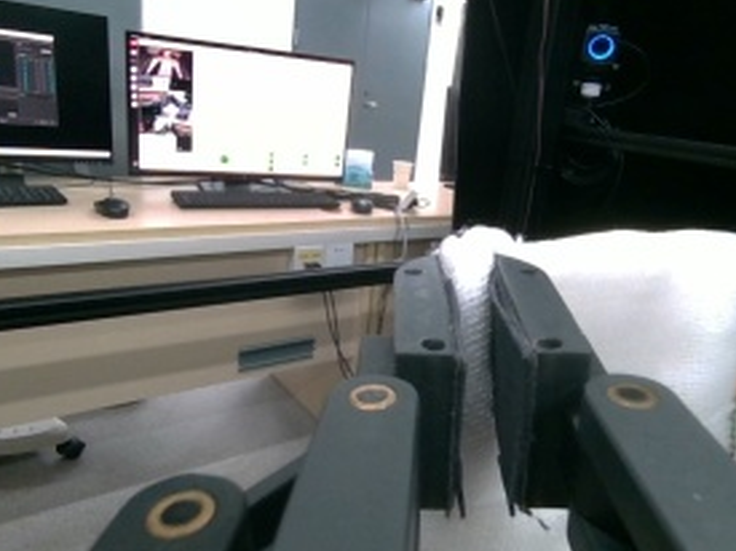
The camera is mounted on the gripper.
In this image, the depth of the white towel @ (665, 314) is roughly 0.14m.
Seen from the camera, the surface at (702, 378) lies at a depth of 0.14m.
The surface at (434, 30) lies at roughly 4.89m from the camera.
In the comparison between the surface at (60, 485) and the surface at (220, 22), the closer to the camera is the surface at (60, 485).
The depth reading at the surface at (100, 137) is 1.51m.
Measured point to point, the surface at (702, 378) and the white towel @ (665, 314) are 0.02m apart.
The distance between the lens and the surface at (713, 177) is 1.11m.
